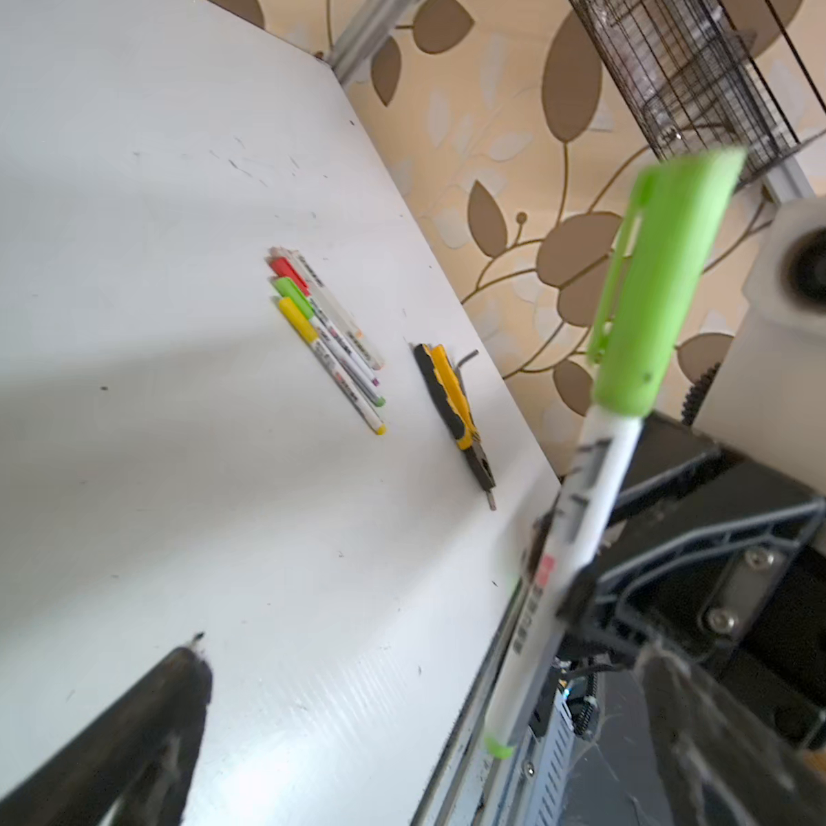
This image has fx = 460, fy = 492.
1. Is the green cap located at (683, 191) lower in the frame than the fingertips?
no
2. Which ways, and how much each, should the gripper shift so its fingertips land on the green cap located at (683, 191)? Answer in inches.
right 1.6, up 3.3, forward 0.7
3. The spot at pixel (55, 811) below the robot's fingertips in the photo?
yes
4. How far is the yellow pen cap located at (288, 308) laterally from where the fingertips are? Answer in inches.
left 4.5
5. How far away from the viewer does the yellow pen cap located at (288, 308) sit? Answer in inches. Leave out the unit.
15.6
